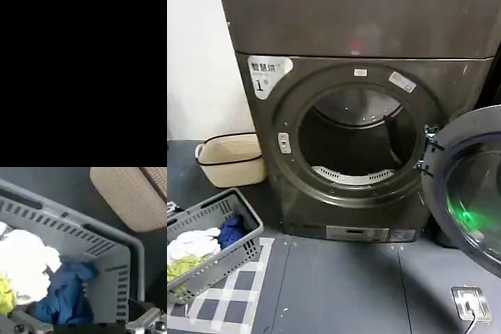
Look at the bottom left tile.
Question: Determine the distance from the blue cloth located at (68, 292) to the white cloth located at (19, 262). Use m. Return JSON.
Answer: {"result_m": 0.160}

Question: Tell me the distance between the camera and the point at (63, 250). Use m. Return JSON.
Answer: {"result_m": 0.552}

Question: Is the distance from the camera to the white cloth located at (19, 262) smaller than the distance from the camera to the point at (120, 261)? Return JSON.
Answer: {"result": true}

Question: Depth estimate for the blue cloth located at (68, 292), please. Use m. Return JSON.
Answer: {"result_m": 0.540}

